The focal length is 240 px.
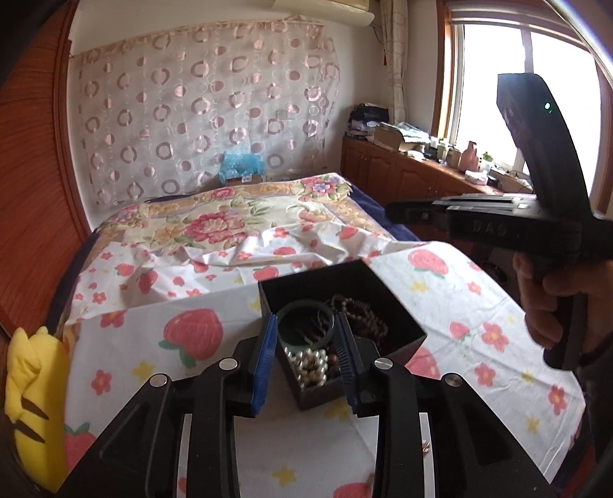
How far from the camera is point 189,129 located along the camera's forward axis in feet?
4.864

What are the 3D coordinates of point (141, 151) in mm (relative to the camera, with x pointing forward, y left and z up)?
(1386, 1314, 873)

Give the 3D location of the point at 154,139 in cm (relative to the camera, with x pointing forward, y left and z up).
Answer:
(138.7, 119.4, 95.4)

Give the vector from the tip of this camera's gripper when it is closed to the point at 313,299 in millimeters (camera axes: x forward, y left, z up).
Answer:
(148, -9, -11)

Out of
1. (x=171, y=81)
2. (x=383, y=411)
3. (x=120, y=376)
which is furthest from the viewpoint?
(x=171, y=81)

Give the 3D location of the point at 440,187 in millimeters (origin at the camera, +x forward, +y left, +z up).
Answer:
(1254, -843, 461)

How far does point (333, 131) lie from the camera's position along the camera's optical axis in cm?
196.4

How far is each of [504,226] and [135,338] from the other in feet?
1.168

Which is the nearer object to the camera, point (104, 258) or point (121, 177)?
point (104, 258)

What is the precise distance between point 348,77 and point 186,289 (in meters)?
2.197

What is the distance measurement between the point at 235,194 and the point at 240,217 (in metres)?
0.260

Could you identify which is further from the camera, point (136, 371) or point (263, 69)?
point (263, 69)

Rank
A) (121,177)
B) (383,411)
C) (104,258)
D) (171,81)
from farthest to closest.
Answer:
1. (121,177)
2. (171,81)
3. (104,258)
4. (383,411)

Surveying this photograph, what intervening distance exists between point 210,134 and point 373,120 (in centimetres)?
139.7

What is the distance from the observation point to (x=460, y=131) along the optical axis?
56.63 inches

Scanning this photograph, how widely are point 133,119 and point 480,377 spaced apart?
221.6cm

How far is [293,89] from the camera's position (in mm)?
1591

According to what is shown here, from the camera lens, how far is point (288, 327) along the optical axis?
0.845 feet

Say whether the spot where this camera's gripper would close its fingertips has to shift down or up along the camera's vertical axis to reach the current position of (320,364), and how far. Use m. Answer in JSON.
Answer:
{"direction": "down", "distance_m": 0.058}

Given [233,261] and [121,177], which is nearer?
[233,261]

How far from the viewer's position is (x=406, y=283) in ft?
1.090

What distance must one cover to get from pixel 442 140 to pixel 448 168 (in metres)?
0.382

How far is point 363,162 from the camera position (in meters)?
1.896

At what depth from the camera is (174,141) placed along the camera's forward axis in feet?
4.872

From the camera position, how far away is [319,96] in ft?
5.532

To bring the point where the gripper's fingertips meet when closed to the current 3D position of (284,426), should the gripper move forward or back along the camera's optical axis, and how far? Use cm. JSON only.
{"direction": "forward", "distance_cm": 4.2}

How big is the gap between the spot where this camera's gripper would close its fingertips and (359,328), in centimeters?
12.5
